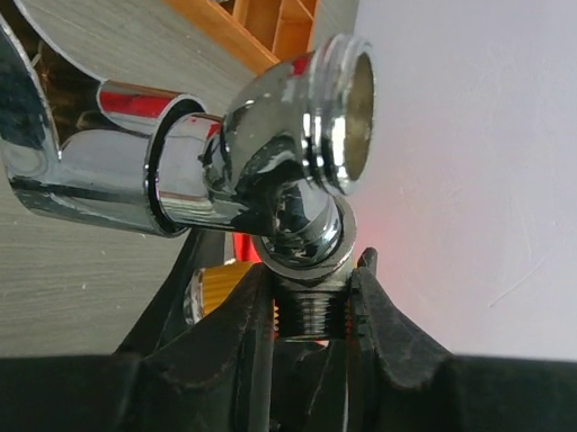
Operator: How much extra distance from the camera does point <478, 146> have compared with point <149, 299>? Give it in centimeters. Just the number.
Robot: 29.8
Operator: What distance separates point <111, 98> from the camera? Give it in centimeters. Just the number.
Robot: 11.0
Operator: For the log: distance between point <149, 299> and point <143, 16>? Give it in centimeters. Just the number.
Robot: 26.8
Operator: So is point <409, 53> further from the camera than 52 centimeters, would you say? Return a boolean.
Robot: true
